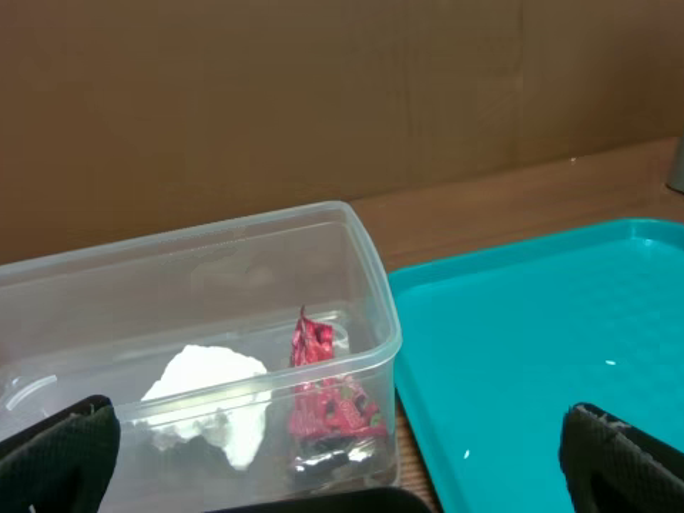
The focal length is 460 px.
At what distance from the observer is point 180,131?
55.4cm

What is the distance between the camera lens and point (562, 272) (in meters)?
0.41

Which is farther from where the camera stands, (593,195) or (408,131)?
(408,131)

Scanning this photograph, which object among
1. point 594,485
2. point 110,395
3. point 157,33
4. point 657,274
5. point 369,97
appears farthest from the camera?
point 369,97

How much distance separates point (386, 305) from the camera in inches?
9.21

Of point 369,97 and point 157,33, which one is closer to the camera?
point 157,33

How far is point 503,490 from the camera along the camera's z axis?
24.6 cm

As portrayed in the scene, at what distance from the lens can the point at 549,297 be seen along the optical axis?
380mm

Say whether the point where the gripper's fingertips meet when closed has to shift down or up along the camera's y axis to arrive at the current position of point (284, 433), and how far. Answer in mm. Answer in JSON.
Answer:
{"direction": "down", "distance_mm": 52}

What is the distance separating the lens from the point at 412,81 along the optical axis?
56.1cm

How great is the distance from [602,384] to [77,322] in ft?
1.28

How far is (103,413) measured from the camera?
0.09 meters

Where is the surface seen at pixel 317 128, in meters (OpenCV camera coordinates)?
(-0.031, -0.157, 0.572)

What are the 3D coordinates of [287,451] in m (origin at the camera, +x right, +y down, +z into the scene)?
(-0.027, 0.097, 0.231)

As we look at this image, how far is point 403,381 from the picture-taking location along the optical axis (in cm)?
31.5

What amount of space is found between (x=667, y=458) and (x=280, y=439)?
185 mm

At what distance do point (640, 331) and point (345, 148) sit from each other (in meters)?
0.38

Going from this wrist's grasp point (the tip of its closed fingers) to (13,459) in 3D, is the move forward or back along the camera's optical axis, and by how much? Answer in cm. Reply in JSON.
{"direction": "back", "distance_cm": 2.9}

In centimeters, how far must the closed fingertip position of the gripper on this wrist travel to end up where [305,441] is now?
14.7

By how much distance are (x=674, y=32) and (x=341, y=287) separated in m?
0.56

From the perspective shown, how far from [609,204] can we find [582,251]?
119mm

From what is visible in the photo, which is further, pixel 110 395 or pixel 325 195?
pixel 325 195

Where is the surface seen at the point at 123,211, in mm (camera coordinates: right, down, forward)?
(-283, -58, 596)

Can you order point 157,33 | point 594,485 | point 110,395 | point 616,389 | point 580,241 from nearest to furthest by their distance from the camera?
point 594,485 → point 616,389 → point 110,395 → point 580,241 → point 157,33

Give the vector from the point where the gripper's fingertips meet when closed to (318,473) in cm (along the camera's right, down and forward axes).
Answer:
(-1.1, 7.9, 14.5)

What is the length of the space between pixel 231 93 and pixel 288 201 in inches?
5.95

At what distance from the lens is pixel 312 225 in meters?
0.35
